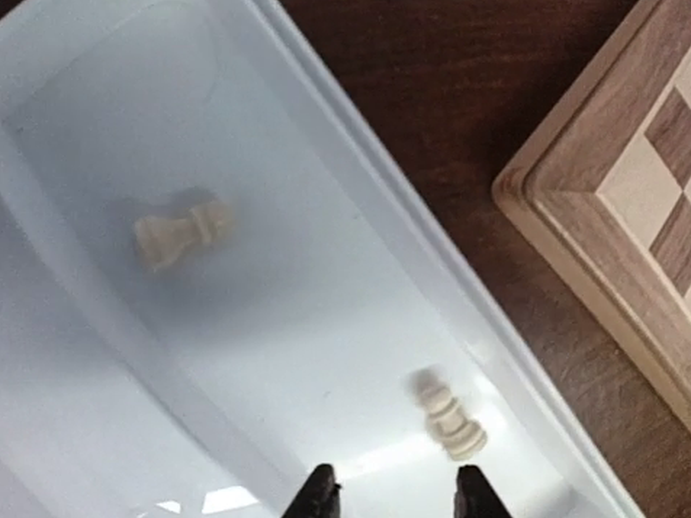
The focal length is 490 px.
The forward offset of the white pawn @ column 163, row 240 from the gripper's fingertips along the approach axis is 6.1 centimeters.
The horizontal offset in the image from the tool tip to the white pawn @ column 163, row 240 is 7.2 centimeters left.
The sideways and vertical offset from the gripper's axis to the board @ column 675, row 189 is 10.7 centimeters right and 3.3 centimeters up.
